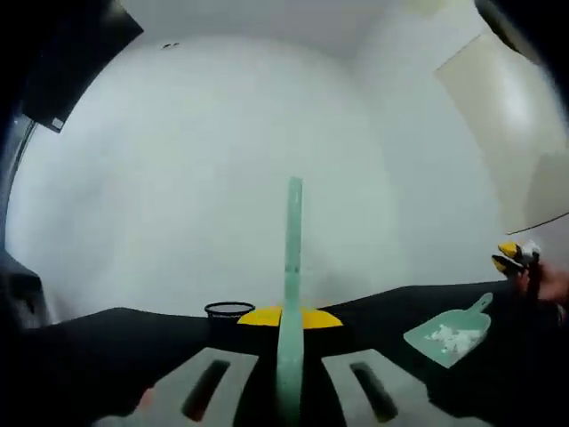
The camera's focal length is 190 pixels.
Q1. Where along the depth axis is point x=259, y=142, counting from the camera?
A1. around 0.661m

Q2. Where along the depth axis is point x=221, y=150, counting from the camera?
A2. around 0.609m

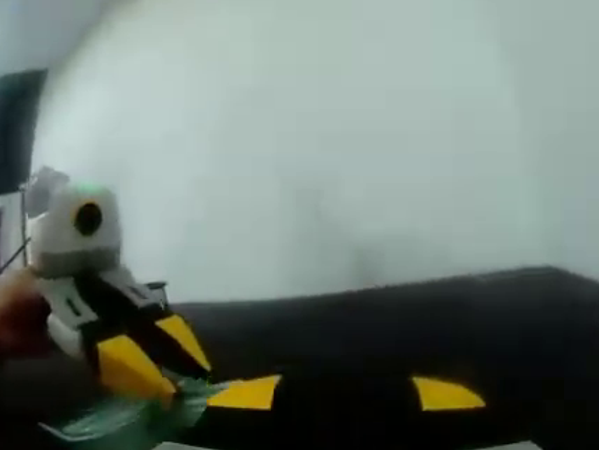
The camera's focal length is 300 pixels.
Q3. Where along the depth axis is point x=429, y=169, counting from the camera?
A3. around 0.555m

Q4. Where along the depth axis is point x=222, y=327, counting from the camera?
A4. around 0.459m

